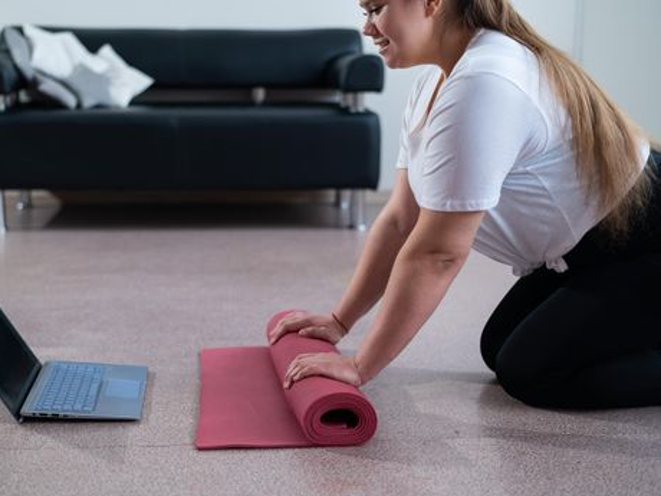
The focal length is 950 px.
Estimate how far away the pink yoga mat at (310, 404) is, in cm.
171.4
